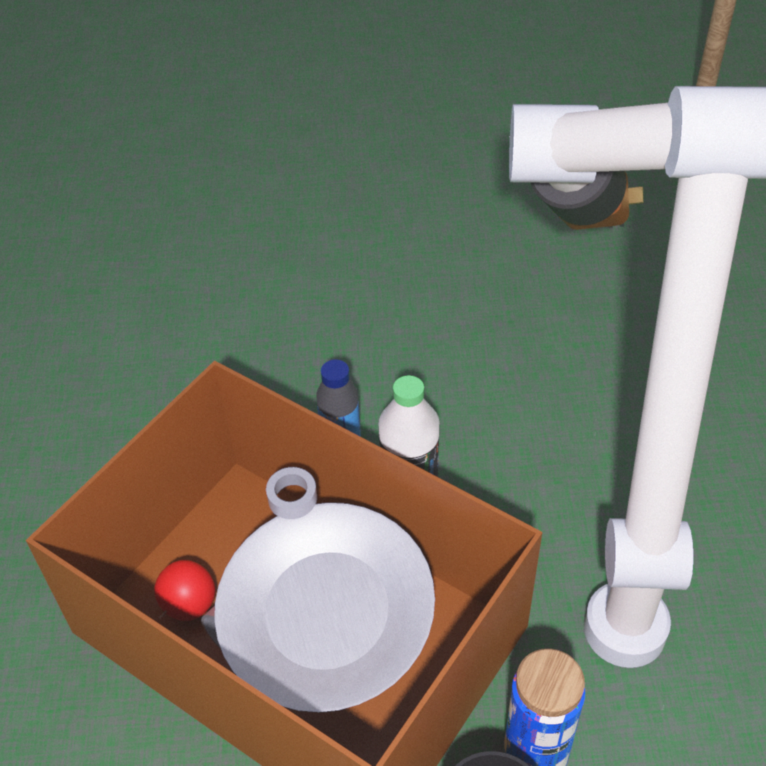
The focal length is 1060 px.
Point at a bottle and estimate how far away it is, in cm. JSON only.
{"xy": [338, 397], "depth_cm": 113.5}
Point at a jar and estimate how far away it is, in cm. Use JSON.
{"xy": [545, 708], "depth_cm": 85.2}
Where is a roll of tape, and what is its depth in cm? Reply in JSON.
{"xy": [291, 507], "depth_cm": 100.5}
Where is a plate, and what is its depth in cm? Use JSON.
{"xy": [325, 607], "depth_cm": 98.6}
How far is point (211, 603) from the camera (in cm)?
106.0
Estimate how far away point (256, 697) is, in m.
0.846
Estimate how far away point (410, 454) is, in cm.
107.1
